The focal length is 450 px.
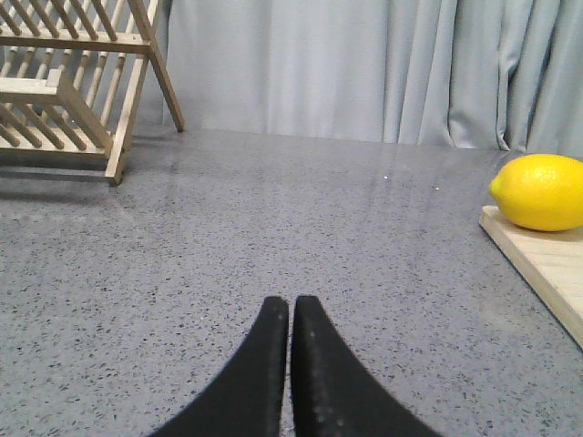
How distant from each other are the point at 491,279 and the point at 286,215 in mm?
188

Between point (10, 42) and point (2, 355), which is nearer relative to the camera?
point (2, 355)

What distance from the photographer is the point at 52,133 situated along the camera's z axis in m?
0.452

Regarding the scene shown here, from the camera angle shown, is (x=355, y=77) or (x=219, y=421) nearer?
(x=219, y=421)

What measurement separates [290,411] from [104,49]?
0.499 meters

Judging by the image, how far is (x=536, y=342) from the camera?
0.272m

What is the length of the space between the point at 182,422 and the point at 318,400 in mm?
22

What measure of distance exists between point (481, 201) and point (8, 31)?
57.8cm

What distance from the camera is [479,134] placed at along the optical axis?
0.743 meters

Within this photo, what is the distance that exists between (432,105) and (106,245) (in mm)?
557

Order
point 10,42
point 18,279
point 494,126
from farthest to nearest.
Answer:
1. point 494,126
2. point 10,42
3. point 18,279

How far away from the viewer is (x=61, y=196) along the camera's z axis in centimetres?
44.8

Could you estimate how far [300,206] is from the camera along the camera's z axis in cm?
46.1

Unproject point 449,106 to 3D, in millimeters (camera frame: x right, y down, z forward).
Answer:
(258, -153, 741)

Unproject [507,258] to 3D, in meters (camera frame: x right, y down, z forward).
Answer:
(0.178, 0.048, 0.373)

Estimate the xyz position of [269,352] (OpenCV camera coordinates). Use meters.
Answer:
(-0.004, 0.028, 0.083)

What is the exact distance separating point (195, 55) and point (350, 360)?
71.4 cm

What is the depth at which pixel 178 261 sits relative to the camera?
0.339 m

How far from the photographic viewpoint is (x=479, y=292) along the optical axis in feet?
1.051

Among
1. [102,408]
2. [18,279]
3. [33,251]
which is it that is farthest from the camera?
[33,251]

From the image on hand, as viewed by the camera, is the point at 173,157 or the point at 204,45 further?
the point at 204,45

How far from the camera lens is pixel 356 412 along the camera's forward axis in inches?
2.58

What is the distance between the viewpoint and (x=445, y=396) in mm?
227
